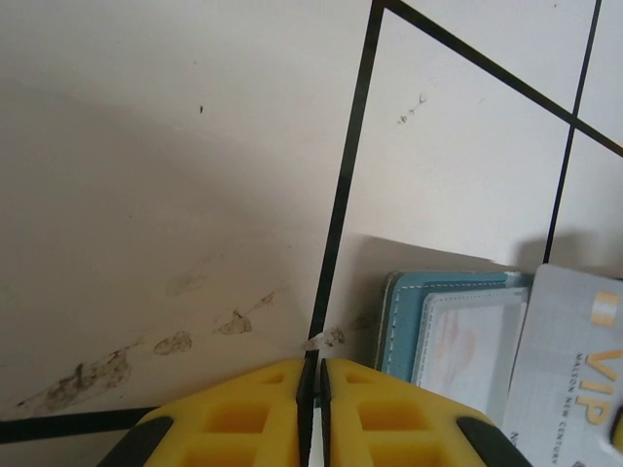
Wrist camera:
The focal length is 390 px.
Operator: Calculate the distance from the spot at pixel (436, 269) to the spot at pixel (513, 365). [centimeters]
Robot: About 4.5 cm.
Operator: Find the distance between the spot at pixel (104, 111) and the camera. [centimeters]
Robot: About 6.5 cm.
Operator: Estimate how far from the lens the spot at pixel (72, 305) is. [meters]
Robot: About 0.066 m.
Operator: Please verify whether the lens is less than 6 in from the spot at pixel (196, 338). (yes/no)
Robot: Yes.
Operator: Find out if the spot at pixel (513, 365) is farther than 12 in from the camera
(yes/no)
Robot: No.
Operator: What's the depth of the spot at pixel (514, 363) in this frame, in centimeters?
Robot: About 12.4 cm.
